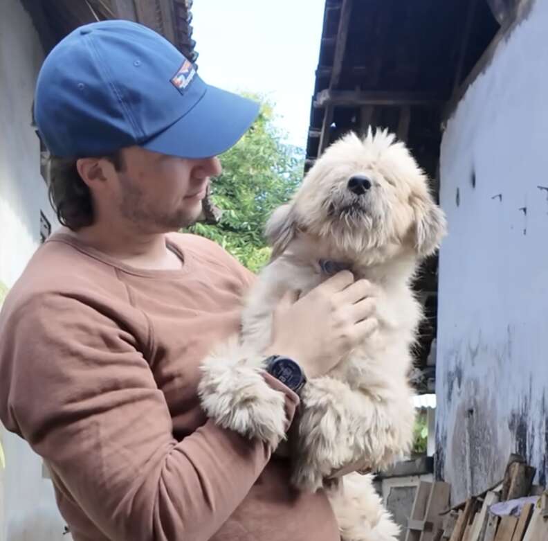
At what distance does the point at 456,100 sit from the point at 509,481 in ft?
11.8

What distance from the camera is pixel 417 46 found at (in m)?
7.32

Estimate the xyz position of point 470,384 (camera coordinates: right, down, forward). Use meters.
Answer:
(1.49, 0.87, 6.22)

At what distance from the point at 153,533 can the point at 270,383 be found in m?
0.40

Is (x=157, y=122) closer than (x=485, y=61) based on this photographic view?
Yes

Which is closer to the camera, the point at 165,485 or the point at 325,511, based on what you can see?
the point at 165,485

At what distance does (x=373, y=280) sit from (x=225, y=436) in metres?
0.79

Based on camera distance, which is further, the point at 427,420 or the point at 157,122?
the point at 427,420

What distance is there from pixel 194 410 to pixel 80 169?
55cm

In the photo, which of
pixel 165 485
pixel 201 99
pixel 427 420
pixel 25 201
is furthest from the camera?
pixel 427 420

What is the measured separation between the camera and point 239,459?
1529 millimetres

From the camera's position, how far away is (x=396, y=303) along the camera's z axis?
7.28 feet

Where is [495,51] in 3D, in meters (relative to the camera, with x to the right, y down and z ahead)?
(1.61, -1.59, 5.97)

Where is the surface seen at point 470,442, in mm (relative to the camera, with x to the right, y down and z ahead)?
(1489, 1303, 6207)

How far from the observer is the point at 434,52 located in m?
7.34

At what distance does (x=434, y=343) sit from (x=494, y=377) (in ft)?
12.5

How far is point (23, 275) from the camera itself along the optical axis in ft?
5.24

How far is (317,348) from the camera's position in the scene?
175 cm

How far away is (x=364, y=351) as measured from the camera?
203cm

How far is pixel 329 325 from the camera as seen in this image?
1.79 meters

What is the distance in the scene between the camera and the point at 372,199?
6.93 feet

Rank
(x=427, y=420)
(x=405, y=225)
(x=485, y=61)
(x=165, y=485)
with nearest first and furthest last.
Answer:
(x=165, y=485)
(x=405, y=225)
(x=485, y=61)
(x=427, y=420)

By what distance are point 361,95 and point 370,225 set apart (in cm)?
558
